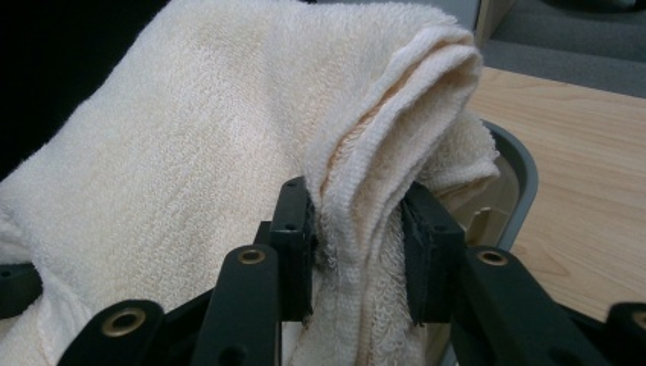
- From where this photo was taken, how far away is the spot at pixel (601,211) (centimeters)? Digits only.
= 22.4
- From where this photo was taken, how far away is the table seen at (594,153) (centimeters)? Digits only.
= 25.3
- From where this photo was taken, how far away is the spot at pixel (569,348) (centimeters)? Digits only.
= 4.6
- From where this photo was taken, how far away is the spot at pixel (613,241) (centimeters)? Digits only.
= 21.0
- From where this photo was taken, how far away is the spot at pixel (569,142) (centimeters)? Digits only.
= 26.3
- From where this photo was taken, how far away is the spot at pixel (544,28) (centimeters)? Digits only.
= 132.0
